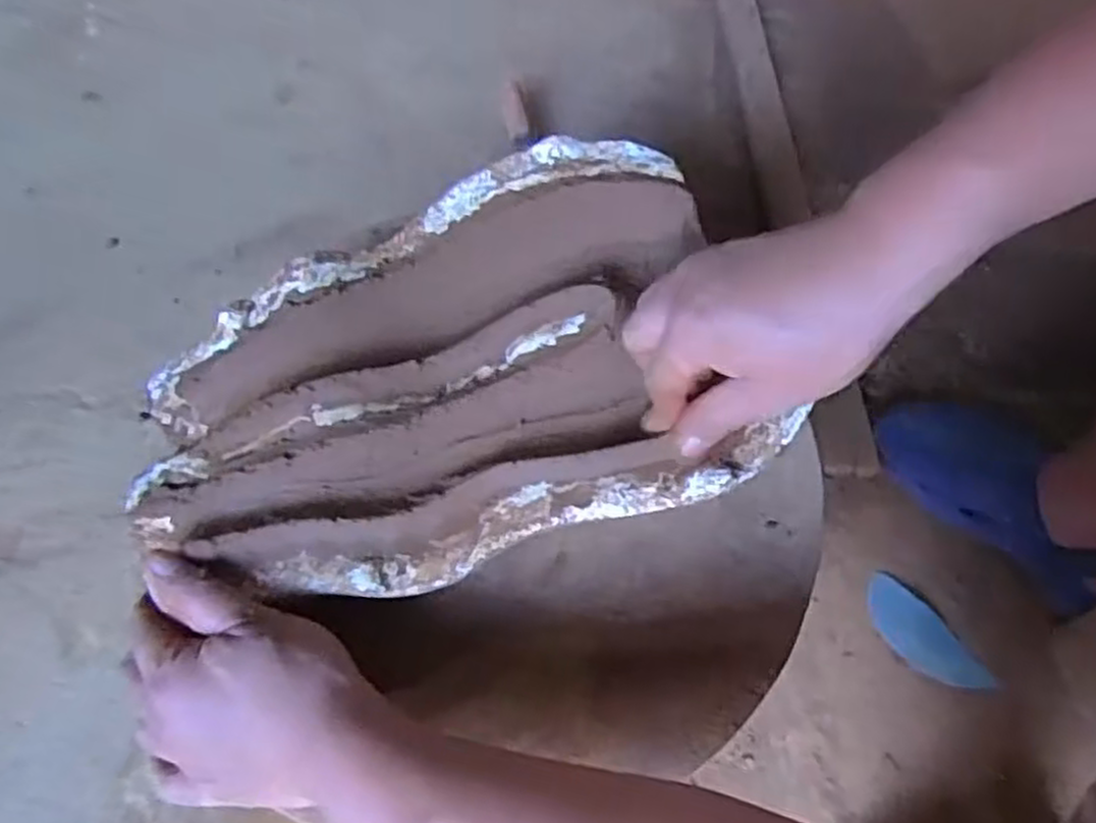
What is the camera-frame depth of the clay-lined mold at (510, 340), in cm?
44.1
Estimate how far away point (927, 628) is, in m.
0.675
